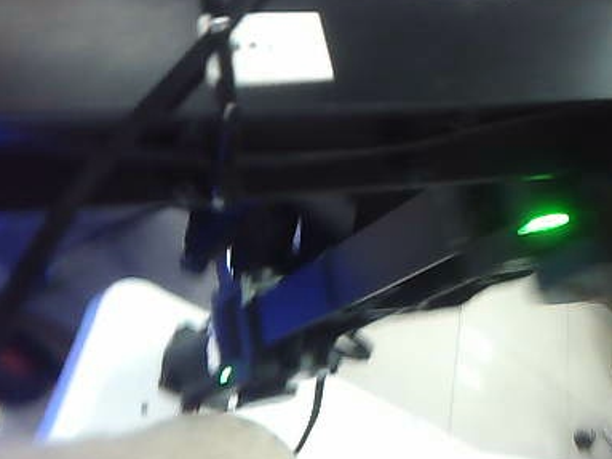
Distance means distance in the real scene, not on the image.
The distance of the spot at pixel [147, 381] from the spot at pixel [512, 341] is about 1.94 m.
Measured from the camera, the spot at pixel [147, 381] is 0.53 m away.
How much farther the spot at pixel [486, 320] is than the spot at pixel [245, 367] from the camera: 1.76 m.
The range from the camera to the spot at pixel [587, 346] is 2.62 m.
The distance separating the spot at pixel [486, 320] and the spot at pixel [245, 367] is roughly 1.87 m.
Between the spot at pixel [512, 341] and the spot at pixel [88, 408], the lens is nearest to the spot at pixel [88, 408].
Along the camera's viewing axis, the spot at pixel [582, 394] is 2.49 m out.
